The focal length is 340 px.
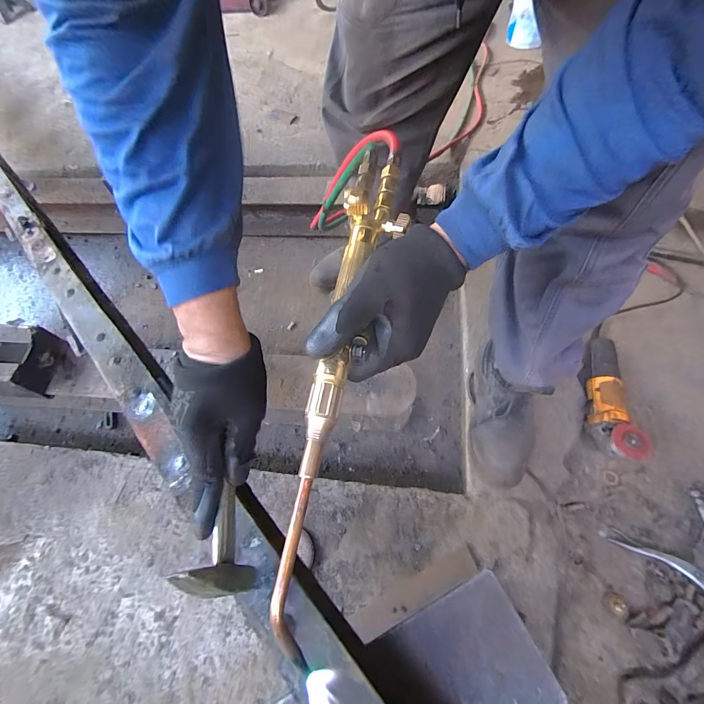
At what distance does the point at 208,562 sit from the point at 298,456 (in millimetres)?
276

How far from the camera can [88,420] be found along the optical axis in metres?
0.900

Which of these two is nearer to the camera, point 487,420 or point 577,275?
point 577,275

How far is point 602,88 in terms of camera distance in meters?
0.216

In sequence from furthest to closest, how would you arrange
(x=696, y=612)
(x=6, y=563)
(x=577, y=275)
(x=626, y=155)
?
(x=6, y=563)
(x=696, y=612)
(x=577, y=275)
(x=626, y=155)

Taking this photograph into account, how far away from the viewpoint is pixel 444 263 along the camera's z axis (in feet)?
0.865

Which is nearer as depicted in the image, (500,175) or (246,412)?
(500,175)

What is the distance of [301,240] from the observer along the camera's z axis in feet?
3.709

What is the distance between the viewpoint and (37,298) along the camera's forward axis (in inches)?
44.01

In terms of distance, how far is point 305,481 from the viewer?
0.231 metres

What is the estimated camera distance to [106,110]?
0.234m

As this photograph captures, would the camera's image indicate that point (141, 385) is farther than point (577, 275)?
Yes

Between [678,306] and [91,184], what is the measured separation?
1714 mm

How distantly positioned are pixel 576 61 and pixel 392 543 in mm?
669

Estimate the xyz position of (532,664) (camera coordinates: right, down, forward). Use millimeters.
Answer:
(179, 311, 338)

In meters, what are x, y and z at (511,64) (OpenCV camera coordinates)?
(0.641, -1.152, 1.357)

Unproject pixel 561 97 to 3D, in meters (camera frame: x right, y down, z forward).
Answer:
(0.149, -0.180, 0.240)

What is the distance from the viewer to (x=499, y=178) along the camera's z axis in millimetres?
237

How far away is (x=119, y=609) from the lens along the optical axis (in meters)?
0.596

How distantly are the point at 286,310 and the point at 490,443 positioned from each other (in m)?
0.661

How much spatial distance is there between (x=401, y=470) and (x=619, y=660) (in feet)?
1.457

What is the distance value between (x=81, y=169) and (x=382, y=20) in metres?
1.350

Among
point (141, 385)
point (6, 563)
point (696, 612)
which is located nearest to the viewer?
point (141, 385)
